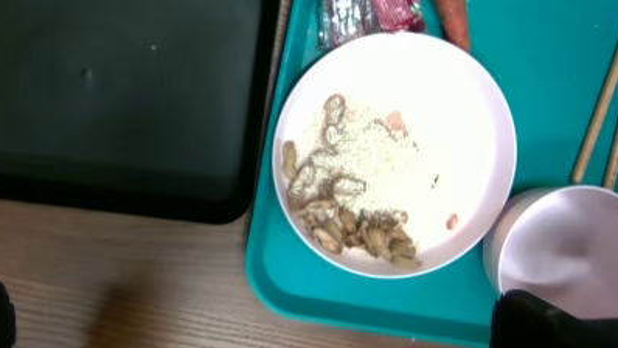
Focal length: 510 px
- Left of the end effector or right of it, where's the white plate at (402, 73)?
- That's right.
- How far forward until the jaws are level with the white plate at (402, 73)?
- 29.3 centimeters along the approach axis.
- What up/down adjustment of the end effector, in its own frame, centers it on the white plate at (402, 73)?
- Move the gripper 5.7 centimeters down.
